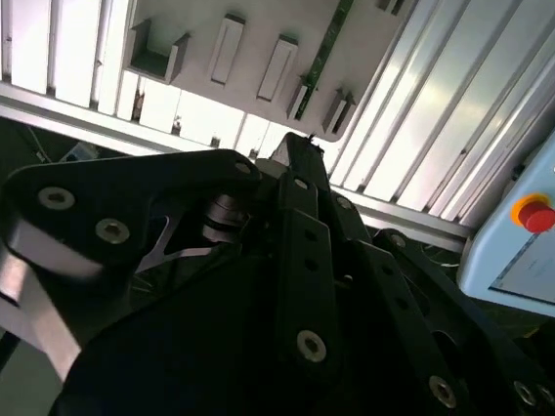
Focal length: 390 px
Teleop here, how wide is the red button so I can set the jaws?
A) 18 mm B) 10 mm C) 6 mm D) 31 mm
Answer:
D
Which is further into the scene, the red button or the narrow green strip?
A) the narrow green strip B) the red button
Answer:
B
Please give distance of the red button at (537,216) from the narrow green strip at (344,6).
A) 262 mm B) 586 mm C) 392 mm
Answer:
A
